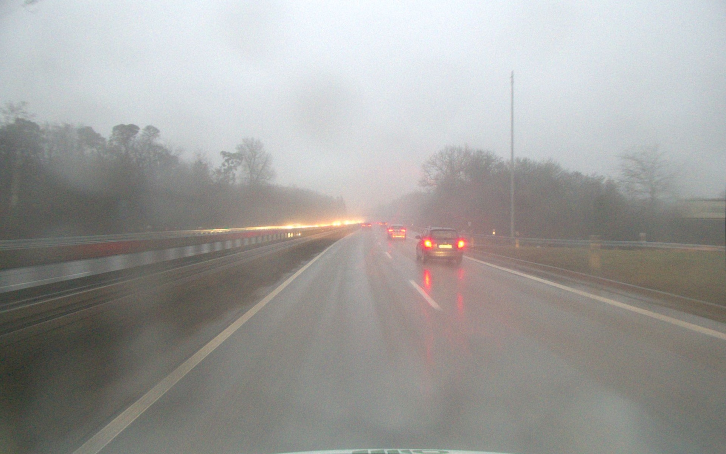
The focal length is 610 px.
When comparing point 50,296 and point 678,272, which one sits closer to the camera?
point 50,296

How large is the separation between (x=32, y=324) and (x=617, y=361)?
6274mm

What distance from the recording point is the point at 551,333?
8.92 metres

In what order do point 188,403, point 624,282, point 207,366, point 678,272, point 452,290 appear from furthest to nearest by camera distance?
point 452,290 > point 678,272 > point 624,282 > point 207,366 > point 188,403

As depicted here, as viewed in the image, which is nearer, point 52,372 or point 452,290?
point 52,372

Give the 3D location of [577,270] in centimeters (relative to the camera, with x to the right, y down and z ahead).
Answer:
(656, 142, 1918)

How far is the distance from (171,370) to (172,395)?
2.42ft

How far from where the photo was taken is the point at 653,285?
46.7 feet

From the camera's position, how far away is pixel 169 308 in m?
10.8

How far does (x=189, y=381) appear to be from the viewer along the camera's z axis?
599 centimetres

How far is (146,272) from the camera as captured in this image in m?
10.4

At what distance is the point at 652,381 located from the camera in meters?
6.17

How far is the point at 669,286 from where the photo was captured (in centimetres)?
1400

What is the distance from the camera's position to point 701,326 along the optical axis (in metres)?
9.75

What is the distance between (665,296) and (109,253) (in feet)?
38.5

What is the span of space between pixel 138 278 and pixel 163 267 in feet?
4.12

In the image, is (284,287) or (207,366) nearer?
(207,366)

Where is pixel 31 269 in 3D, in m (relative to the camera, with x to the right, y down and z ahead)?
(-3.51, 0.46, 6.34)

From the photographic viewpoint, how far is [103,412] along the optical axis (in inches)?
201

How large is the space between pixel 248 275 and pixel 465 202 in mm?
9509

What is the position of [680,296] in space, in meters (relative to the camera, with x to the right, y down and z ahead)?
(7.06, 1.59, 13.84)

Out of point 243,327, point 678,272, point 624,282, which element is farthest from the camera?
point 678,272

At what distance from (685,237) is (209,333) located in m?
10.9
